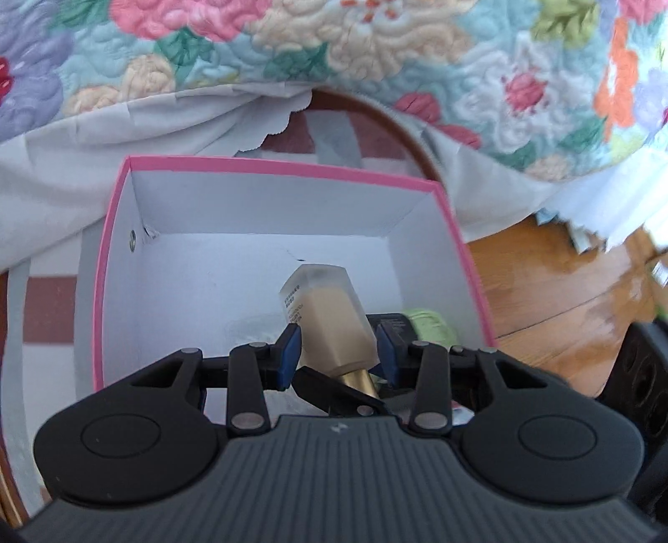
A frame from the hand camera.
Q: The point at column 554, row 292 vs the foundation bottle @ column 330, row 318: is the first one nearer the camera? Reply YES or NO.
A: NO.
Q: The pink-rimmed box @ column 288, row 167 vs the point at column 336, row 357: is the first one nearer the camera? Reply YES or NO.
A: NO.
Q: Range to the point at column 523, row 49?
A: 18.2 cm.
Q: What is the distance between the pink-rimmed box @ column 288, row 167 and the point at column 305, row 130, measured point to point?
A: 14.9 cm.
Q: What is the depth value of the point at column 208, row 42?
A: 19.1 cm.
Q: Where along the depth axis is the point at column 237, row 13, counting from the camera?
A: 17.0 cm.
